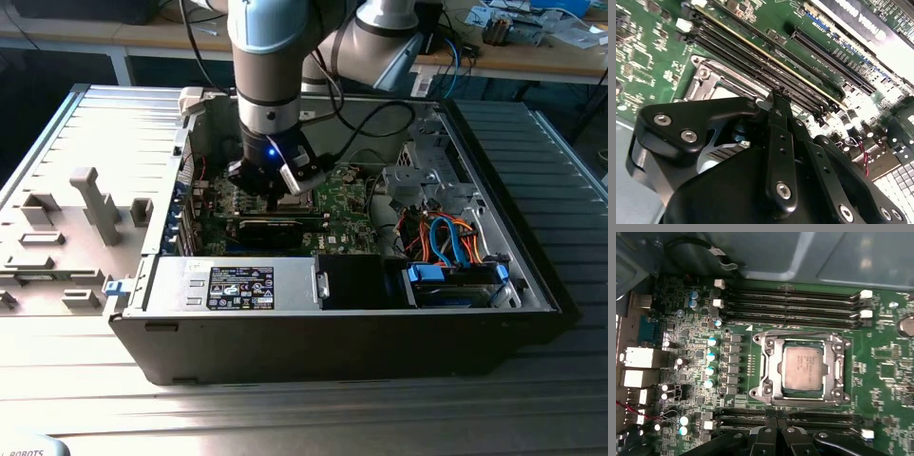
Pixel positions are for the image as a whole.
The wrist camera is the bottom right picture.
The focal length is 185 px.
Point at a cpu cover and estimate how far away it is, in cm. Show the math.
Pixel: (832, 368)
Edge pixels: (760, 367), (843, 370)
Apparent span = √((843 - 760)² + (370 - 367)²) = 83 px
Physical span ≈ 8.4 cm
Depth = focal length · physical span / apparent span = 185 · 8.4 / 83 = 18.7 cm
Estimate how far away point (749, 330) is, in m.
0.192
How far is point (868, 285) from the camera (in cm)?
19.6
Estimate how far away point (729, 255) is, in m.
0.165
